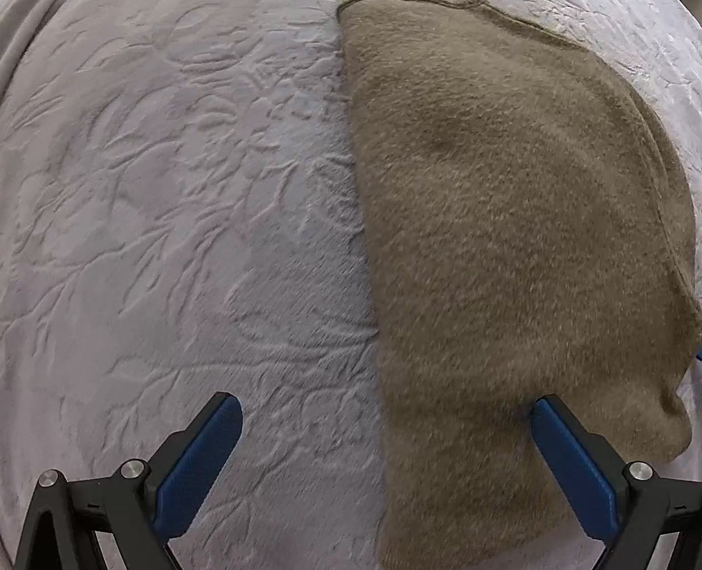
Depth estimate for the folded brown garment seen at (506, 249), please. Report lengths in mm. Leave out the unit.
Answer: 126
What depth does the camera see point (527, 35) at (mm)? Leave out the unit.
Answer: 174
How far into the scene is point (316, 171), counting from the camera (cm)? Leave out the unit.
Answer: 15.9
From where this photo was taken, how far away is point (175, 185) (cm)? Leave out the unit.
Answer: 15.0
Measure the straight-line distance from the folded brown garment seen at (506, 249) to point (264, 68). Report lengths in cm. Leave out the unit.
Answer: 15.4
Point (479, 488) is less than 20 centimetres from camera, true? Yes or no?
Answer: Yes.
